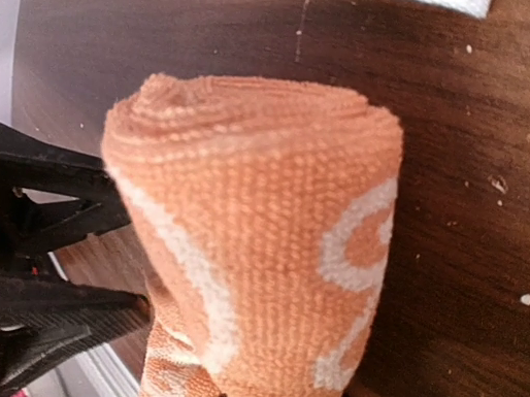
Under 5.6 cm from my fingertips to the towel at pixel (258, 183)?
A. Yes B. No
B
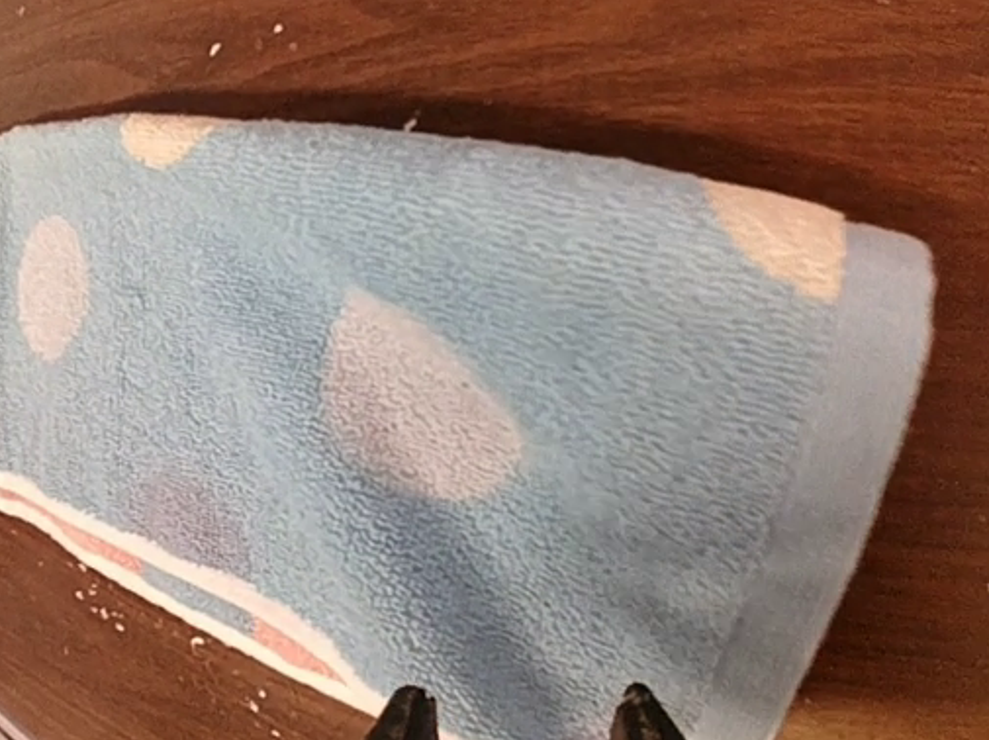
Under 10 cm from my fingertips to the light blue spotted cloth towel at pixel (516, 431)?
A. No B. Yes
B
